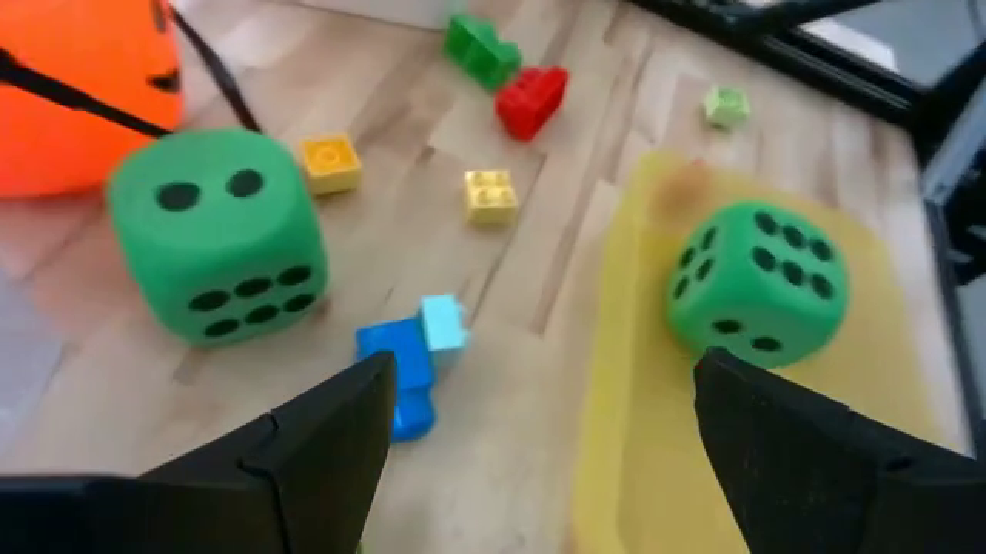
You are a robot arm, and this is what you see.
> Checking alignment with the small blue brick at (395, 336): does the arm go left or right?
left
> What is the separation between the fingertips and the green die at (213, 216)? Answer in inches. Roughly is fine. Digits only.
7
> If I'm looking through this camera, how far away is the green brick at (487, 56)? Answer in inches. Roughly is fine. Digits only.
16
